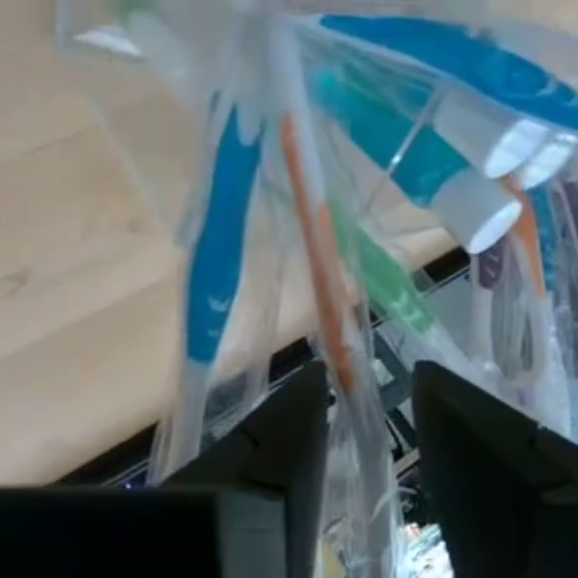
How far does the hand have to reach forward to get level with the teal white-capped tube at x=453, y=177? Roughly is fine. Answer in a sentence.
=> The fingertips would come level with the teal white-capped tube at x=453, y=177 after a forward move of 0.05 m.
